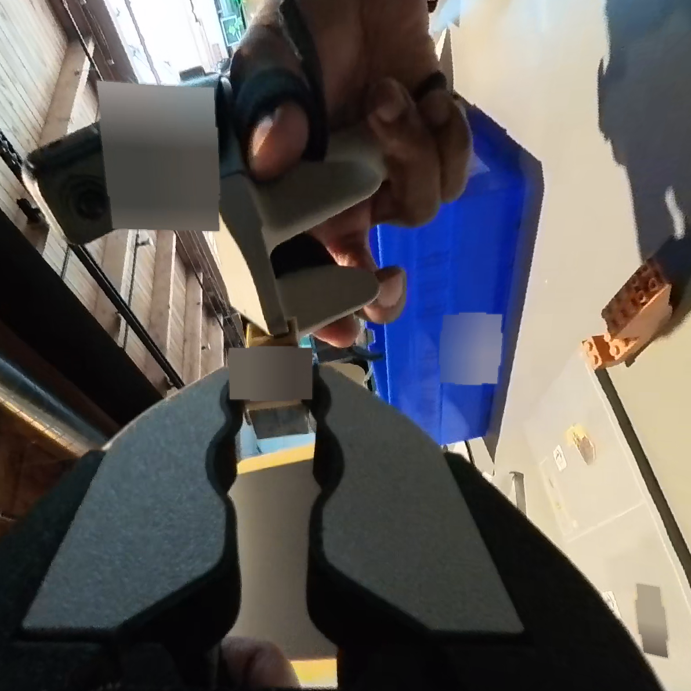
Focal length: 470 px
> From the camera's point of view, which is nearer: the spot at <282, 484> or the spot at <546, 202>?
The spot at <546, 202>.
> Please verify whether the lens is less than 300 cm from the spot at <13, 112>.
No.
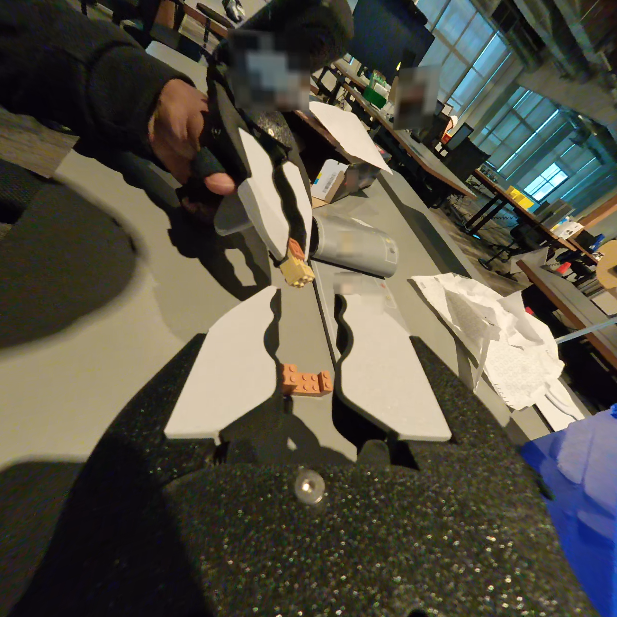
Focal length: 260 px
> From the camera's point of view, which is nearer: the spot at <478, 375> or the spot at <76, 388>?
The spot at <76, 388>.
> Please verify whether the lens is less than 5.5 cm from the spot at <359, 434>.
No.
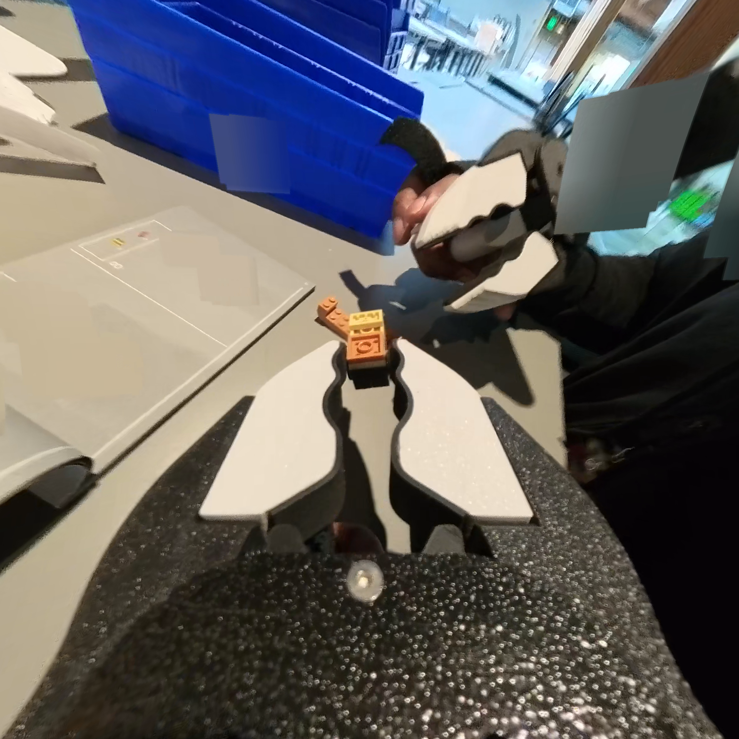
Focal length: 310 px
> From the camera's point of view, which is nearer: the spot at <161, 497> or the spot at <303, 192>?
The spot at <161, 497>.
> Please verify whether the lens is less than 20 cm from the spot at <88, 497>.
Yes.
